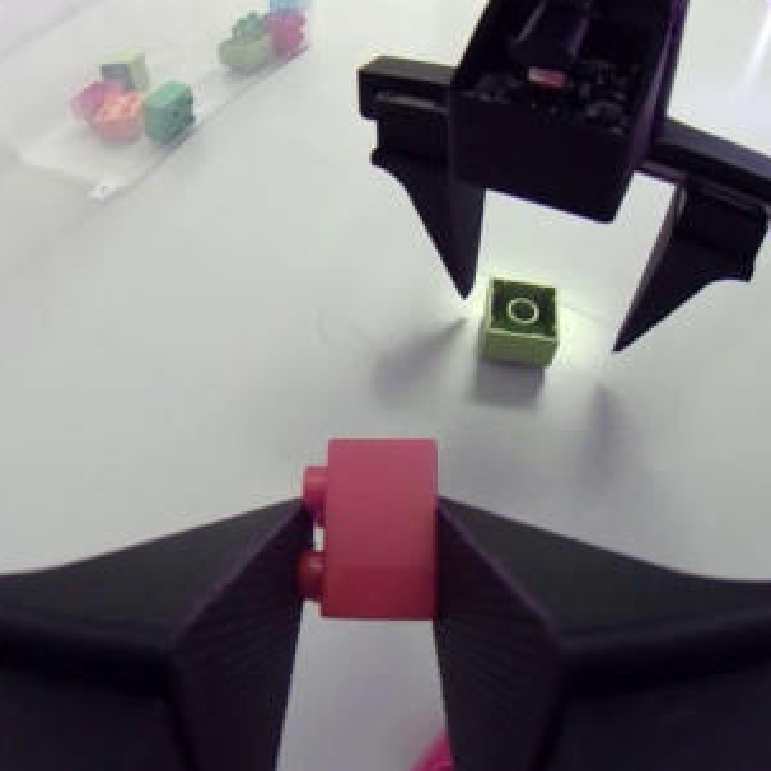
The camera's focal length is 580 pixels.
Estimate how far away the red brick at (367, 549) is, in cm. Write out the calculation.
Actual size ≈ 3.2 cm
Endpoints: (367, 438), (367, 619)
Size in the image = 619 - 438 = 181 px
Distance = focal length * actual size / size in the image = 580 * 3.2 / 181 = 10.3 cm
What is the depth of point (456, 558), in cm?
8.1
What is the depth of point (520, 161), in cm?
12.5
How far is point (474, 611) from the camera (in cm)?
6.9
